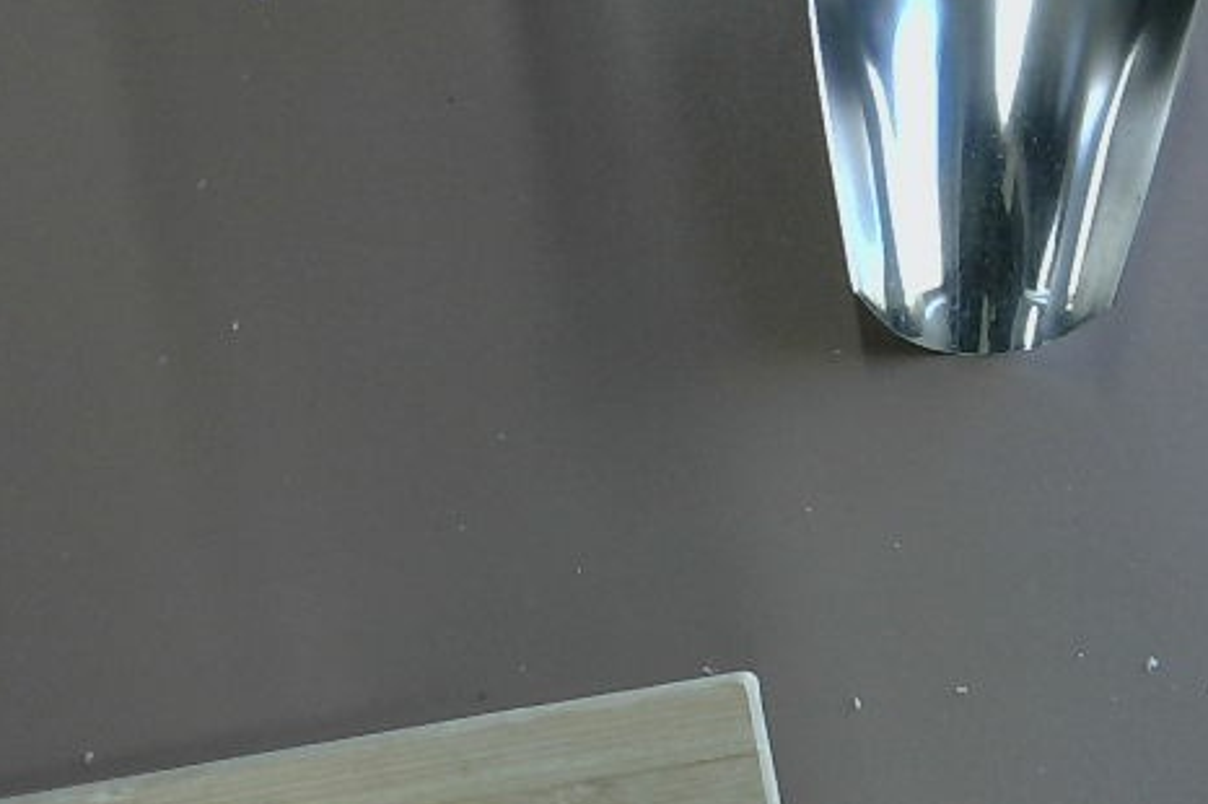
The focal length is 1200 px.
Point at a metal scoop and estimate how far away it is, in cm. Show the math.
Position in the image: (999, 99)
Edges: (823, 121), (1167, 121)
Size in the image = 1167 − 823 = 344 px
True size ≈ 8.8 cm
Distance from the camera = focal length × true size / size in the image = 1200 × 8.8 / 344 = 30.7 cm
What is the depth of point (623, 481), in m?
0.34
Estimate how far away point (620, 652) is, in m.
0.34
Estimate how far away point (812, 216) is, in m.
0.33
